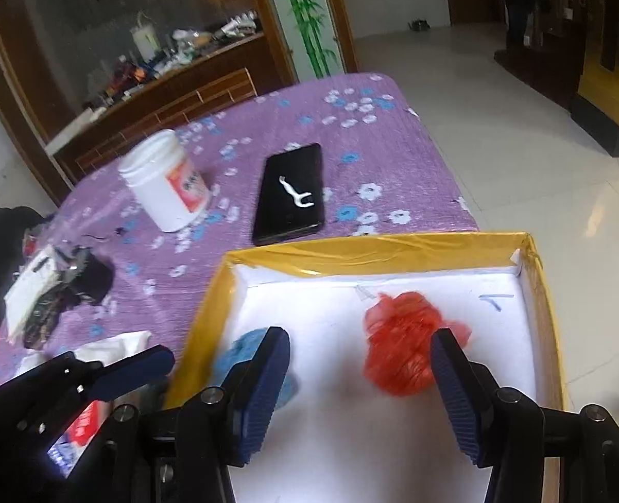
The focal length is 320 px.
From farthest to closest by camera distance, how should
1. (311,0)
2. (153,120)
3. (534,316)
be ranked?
(153,120), (311,0), (534,316)

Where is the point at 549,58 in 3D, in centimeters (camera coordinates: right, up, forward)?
(188.5, 162.6, 167.3)

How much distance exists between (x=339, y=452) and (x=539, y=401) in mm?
122

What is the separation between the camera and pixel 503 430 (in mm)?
57

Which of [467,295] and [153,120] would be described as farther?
[153,120]

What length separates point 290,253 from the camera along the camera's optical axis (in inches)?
9.39

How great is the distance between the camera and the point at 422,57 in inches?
101.46

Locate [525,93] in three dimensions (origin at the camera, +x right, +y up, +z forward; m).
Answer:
(1.537, 1.184, 1.716)

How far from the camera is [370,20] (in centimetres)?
334.1

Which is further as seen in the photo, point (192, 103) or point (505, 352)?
point (192, 103)

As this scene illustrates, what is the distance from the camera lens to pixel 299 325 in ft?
0.766

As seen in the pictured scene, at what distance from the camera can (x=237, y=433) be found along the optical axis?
0.069 m

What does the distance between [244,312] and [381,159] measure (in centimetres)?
22.0

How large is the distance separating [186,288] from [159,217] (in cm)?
11.7

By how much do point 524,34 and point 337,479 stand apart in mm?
3366

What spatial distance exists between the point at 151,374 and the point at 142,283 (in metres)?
0.215

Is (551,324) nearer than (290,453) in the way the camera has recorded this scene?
Yes

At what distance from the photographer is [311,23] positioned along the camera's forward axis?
1.020m

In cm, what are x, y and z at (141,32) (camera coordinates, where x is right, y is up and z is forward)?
(-76.6, 92.1, 98.1)

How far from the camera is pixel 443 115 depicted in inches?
69.71

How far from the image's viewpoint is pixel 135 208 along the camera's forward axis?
47.1 cm

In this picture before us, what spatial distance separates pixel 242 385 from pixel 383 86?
54.4cm

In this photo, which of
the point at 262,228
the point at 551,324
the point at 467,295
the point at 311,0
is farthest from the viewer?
the point at 311,0
